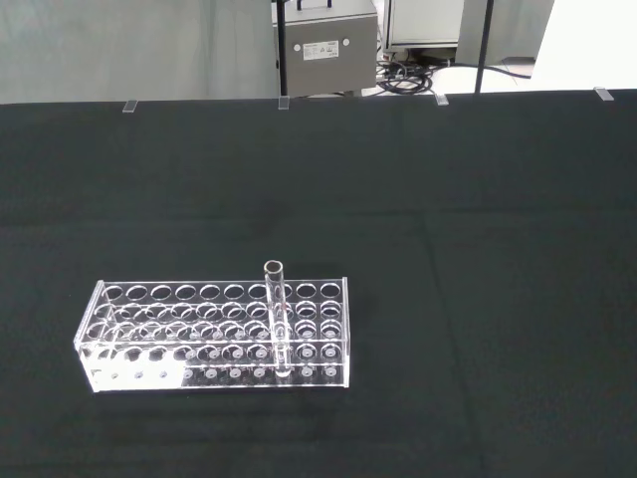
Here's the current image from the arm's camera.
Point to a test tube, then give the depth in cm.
(276, 317), 54.6 cm
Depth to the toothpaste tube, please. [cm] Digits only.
Can't see any toothpaste tube
